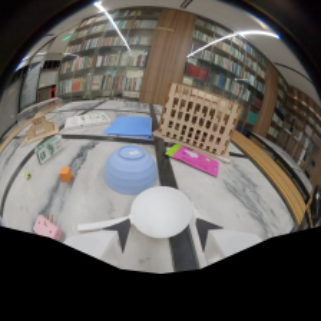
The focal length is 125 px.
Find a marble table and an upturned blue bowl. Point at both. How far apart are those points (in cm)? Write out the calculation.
Marble table: pixel (237, 194), depth: about 34.5 cm
Upturned blue bowl: pixel (132, 169), depth: about 27.1 cm
Gap across the image: about 32.4 cm
Depth gap = 34.5 - 27.1 = 7.4 cm
Straight-line distance = sqrt(gap across the image^2 + depth gap^2) = sqrt(32.4^2 + 7.4^2) = 33.2 cm
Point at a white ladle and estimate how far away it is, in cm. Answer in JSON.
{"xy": [159, 211], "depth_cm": 22.7}
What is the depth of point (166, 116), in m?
0.543
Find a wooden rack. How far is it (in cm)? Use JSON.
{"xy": [198, 119], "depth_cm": 49.9}
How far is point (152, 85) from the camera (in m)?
1.900
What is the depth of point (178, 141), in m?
0.563
